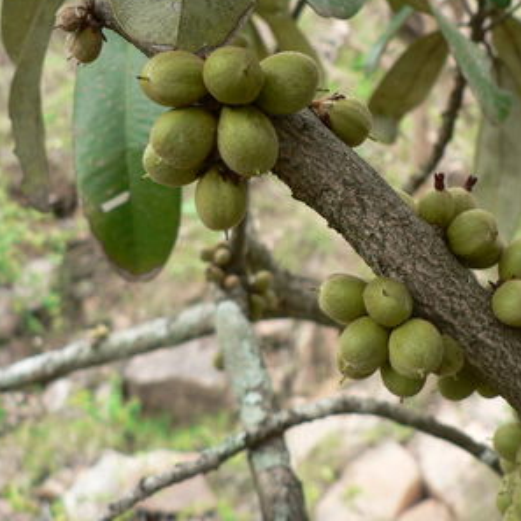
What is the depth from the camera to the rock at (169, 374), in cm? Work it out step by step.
Edges: (126, 397), (222, 371)
Physical span across the line of sight ~ 17.6 cm
Span in pixels = sqrt((222 - 126)**2 + (397 - 371)**2) = 99 px
Focal length ~ 860 px
Depth = focal length * physical span / span in pixels = 860 * 17.6 / 99 = 152.9 cm
